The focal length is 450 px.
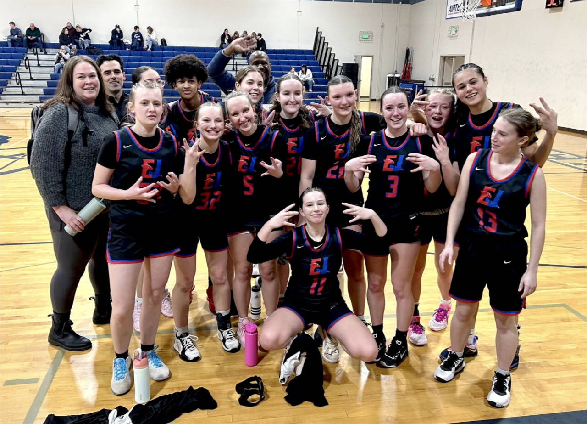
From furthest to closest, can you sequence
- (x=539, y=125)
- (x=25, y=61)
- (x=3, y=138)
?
(x=25, y=61), (x=3, y=138), (x=539, y=125)

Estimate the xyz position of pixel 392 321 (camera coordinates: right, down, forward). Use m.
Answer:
(0.81, 0.89, 3.62)

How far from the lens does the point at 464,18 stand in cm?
1650

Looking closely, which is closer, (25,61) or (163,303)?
(163,303)

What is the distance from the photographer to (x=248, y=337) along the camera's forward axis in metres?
3.01

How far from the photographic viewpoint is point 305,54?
21172 mm

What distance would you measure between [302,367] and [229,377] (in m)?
0.49

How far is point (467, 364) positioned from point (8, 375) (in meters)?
3.09

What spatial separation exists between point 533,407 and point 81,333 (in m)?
3.17

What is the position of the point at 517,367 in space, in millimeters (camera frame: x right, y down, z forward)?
(1555, 1074, 3086)

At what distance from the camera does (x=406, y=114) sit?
9.12 ft

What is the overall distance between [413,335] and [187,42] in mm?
20969

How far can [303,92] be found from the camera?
327cm

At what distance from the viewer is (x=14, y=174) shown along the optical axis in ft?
26.2

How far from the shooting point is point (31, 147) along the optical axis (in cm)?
286

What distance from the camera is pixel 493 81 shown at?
17719mm

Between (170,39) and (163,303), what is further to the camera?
(170,39)

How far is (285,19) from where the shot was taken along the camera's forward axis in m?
21.8

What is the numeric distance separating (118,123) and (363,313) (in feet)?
7.40

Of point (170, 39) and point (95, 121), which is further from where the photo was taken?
point (170, 39)

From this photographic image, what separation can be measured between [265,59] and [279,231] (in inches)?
70.0

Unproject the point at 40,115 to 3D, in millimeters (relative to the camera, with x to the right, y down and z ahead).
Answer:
(-1650, -631, 2906)

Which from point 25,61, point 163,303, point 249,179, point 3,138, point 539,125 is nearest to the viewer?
point 539,125
